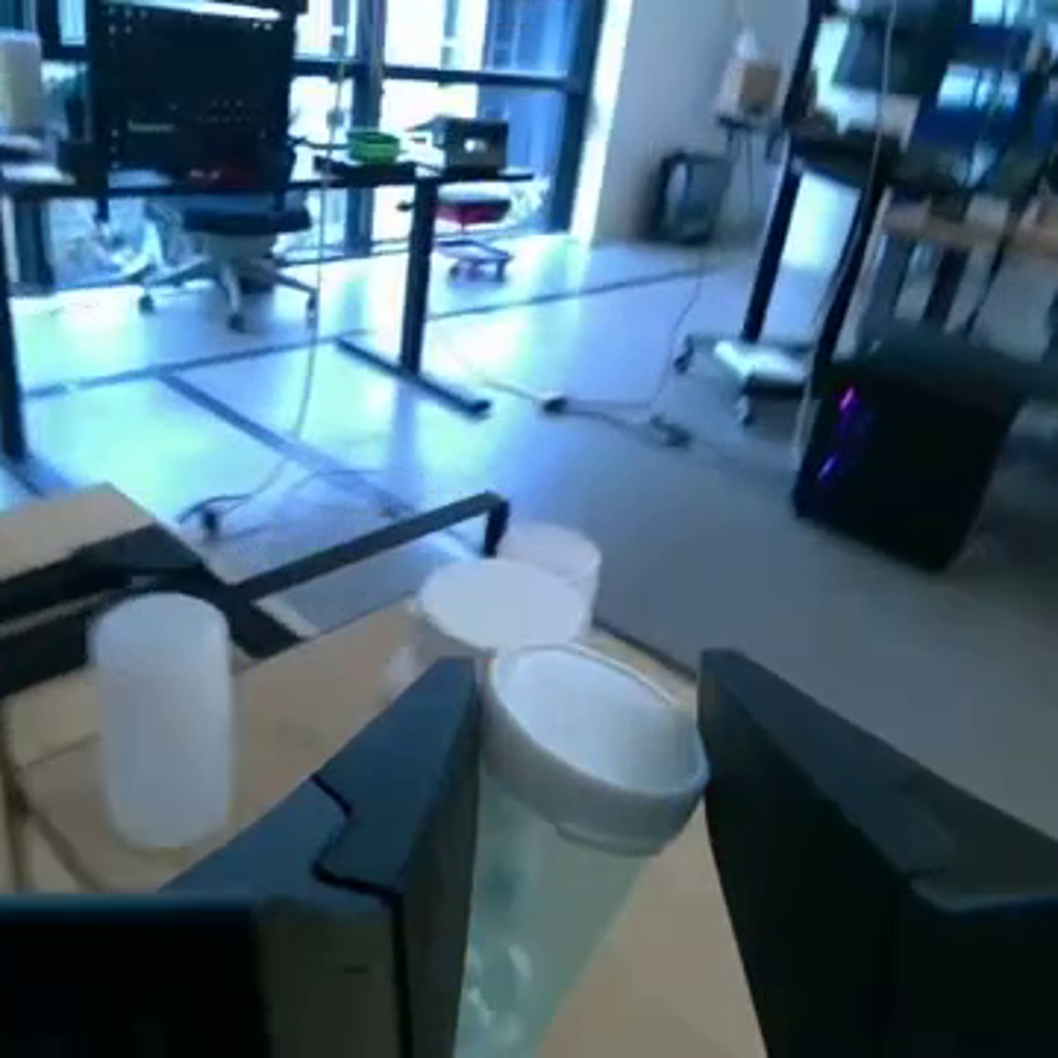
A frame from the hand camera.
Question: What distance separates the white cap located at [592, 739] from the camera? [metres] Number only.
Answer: 0.094

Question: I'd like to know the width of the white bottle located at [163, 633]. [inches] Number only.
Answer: 1.2

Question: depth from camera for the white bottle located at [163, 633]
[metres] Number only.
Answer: 0.234

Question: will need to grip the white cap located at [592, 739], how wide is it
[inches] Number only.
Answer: 0.9

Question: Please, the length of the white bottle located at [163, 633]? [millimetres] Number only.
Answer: 67

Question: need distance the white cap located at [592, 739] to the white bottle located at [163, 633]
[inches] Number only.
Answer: 6.6

